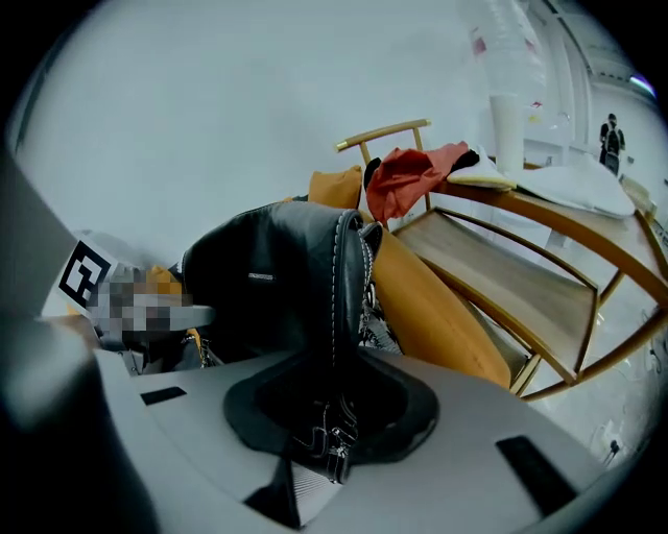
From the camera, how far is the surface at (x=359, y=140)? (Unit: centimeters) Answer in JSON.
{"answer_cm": 36.0}

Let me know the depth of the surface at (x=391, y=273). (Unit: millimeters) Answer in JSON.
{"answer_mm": 273}

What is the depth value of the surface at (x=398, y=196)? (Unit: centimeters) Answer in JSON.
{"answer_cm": 30.0}

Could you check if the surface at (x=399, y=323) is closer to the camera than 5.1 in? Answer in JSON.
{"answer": false}

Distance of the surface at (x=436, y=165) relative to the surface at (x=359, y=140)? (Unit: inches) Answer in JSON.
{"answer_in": 10.6}

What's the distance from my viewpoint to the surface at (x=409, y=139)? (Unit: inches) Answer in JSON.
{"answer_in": 17.1}

